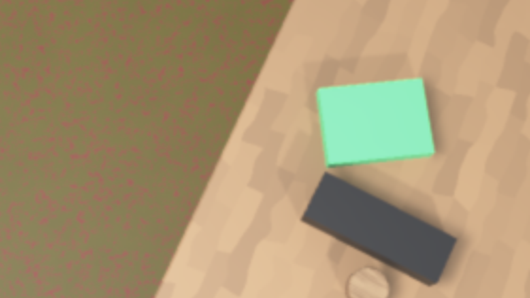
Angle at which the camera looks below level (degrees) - 78°
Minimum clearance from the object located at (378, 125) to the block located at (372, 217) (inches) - 0.4 in
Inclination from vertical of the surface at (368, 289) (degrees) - 90°
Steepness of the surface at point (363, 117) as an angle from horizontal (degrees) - 0°
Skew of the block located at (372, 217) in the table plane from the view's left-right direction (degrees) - 27°
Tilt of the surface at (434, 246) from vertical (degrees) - 90°
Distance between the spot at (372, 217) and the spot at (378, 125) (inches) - 3.4 in
